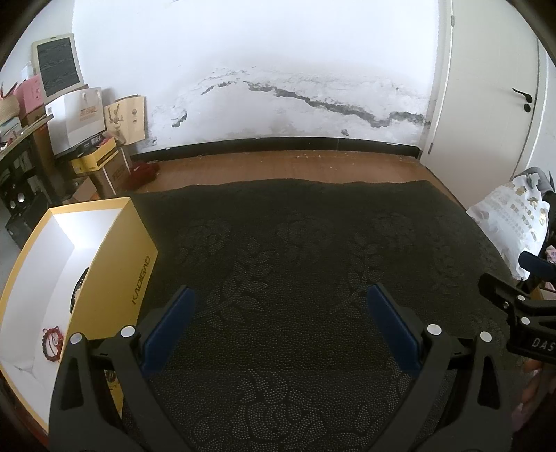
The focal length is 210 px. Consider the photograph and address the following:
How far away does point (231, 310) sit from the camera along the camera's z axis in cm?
23.7

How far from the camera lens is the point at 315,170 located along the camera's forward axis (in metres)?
1.335

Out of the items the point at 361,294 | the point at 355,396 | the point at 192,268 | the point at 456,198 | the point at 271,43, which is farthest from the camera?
the point at 456,198

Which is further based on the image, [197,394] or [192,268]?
[192,268]

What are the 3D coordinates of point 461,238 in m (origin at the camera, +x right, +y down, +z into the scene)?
(0.374, 0.026, 0.316)

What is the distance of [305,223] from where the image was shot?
343 millimetres

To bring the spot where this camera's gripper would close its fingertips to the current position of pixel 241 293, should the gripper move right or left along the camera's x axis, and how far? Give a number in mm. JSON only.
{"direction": "left", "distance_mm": 46}

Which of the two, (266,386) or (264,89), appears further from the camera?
(264,89)

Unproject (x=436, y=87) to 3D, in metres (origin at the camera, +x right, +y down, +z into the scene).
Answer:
(1.265, -1.108, 1.075)

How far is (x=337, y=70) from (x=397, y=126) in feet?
2.212

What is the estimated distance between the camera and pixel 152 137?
1.327m

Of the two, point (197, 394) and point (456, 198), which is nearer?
point (197, 394)

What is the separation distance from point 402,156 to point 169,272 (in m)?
1.928

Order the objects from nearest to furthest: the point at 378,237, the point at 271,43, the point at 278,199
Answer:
the point at 378,237, the point at 278,199, the point at 271,43

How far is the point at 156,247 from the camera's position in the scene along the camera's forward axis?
0.284 m

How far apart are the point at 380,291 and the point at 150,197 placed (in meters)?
0.458

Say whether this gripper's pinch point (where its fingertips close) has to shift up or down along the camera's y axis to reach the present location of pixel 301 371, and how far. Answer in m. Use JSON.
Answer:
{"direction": "down", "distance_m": 0.119}

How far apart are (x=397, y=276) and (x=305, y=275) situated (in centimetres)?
13.6

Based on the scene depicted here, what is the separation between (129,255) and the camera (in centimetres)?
21.2

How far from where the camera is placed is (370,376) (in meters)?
0.174

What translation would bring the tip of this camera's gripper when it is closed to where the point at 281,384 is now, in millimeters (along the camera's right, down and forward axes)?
(3, 128, 45)

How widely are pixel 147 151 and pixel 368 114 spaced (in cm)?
174.2

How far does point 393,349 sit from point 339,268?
21.1cm

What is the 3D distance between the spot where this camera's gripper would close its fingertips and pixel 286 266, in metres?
0.156

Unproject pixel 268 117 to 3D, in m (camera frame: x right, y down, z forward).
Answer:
(-0.074, -0.750, 1.353)

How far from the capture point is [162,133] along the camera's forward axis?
132.3 centimetres

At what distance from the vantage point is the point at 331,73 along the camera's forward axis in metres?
1.146
